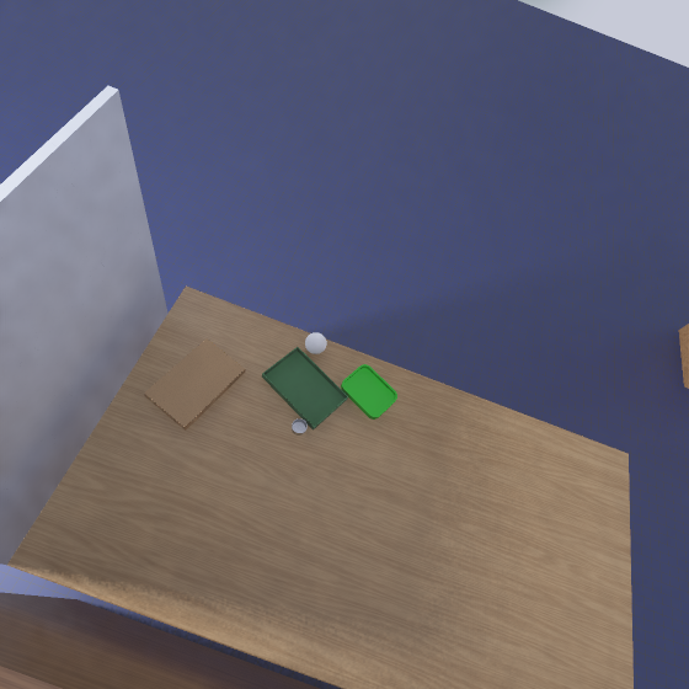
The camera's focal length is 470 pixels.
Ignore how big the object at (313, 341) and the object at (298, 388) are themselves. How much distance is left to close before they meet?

around 1.2 centimeters

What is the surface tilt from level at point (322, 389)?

around 1 degree

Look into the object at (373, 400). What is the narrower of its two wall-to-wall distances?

around 9.2 centimeters

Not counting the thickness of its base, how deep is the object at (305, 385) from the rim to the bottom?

around 1.7 centimeters

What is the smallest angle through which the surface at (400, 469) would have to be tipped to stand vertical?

around 90 degrees

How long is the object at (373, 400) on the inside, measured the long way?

around 12.1 centimeters

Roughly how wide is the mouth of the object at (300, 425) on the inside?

around 3.5 centimeters

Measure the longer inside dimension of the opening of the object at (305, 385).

around 18.4 centimeters

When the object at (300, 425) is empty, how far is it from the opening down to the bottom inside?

around 1.7 centimeters

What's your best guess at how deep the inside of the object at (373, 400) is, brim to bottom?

around 1.1 centimeters

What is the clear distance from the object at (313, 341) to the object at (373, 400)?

around 9.3 centimeters

